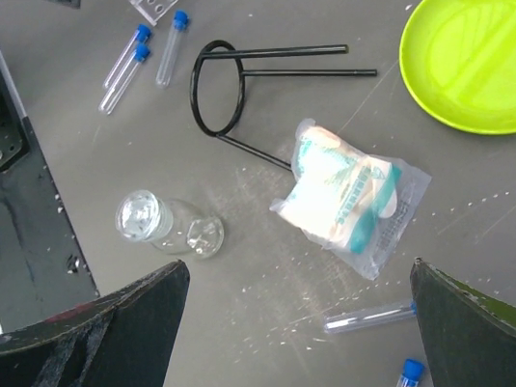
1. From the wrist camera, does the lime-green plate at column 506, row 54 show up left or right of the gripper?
To bring the tool in line with the lime-green plate at column 506, row 54, nudge it right.
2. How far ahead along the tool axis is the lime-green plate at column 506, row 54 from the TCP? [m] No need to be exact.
Along where the gripper points, the separation between its tips and the lime-green plate at column 506, row 54 is 0.22 m.
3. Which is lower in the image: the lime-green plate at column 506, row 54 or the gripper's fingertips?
In the image, the gripper's fingertips appear lower than the lime-green plate at column 506, row 54.
